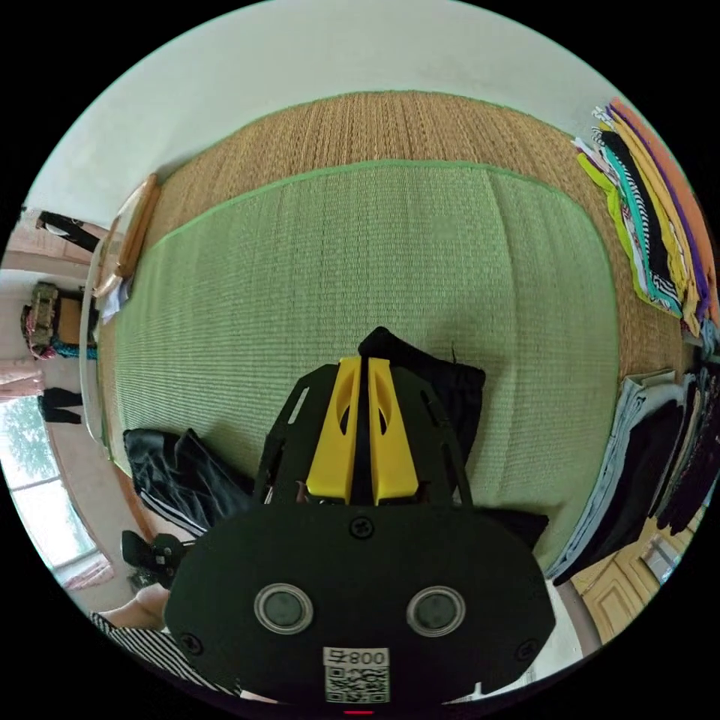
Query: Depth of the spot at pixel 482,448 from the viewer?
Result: 18.1 cm
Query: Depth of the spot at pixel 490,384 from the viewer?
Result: 17.5 cm
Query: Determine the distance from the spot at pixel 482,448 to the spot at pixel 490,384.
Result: 6.5 cm
